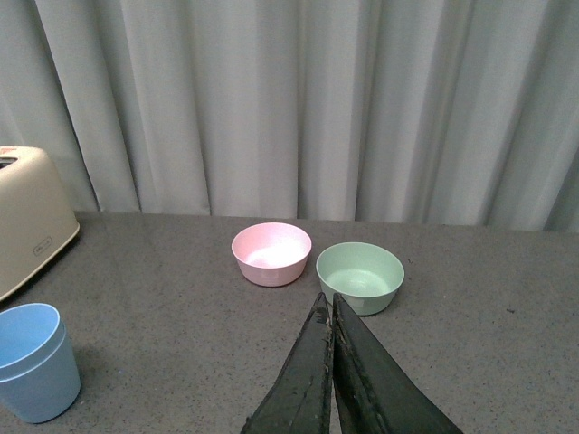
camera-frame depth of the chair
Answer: No chair in this image.
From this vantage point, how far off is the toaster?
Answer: Approx. 52.7 cm.
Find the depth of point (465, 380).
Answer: Approx. 39.7 cm.
